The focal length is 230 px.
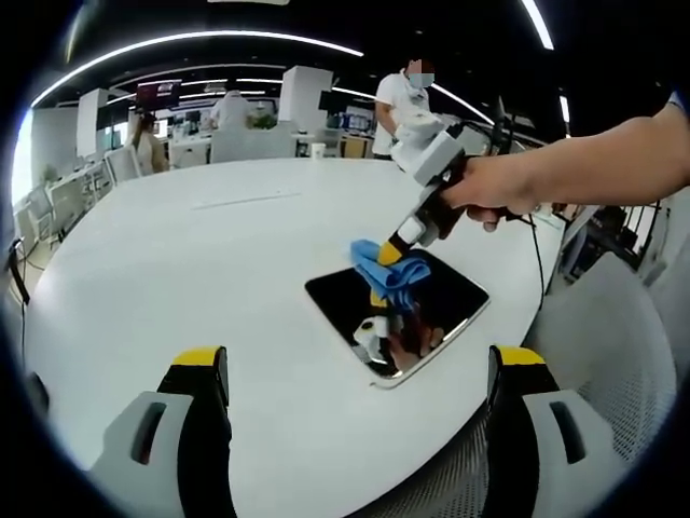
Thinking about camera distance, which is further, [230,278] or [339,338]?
[230,278]

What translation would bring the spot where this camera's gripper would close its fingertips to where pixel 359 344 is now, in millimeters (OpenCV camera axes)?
(8, 38, 90)

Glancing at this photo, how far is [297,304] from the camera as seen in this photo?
25.3 centimetres

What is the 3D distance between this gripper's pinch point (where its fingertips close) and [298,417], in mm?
89

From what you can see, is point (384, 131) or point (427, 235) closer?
point (427, 235)

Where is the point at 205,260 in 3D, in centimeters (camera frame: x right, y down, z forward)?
(-22.3, 0.8, 29.1)

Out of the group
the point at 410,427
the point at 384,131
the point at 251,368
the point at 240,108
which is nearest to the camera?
the point at 410,427

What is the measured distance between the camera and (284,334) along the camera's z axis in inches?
8.39

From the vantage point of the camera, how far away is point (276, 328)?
0.217m

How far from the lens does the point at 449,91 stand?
11.871 feet

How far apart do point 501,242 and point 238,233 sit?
2.120 ft

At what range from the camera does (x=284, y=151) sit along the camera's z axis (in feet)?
3.640

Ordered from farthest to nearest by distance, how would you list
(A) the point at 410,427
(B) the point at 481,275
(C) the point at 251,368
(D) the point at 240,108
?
(D) the point at 240,108
(B) the point at 481,275
(C) the point at 251,368
(A) the point at 410,427

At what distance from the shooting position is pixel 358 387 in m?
0.175

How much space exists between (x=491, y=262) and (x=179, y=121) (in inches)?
221.65

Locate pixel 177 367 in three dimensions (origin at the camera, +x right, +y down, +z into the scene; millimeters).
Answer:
(-74, 47, 66)

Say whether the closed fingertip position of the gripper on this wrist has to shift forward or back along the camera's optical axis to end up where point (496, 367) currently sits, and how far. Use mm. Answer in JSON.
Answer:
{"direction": "back", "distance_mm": 45}

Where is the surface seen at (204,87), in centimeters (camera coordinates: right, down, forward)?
(-332.7, -370.1, 320.2)

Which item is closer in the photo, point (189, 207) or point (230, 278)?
point (230, 278)

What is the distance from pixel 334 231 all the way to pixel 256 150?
89.3cm

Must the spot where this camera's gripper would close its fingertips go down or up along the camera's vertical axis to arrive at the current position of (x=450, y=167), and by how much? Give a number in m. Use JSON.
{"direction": "up", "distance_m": 0.145}

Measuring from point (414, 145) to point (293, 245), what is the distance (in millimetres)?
243

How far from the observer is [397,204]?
25.88 inches

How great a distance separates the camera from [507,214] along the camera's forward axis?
0.735 feet

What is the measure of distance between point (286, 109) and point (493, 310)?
4843mm

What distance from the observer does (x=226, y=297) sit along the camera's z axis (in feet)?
0.785

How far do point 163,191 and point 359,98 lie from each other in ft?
17.936
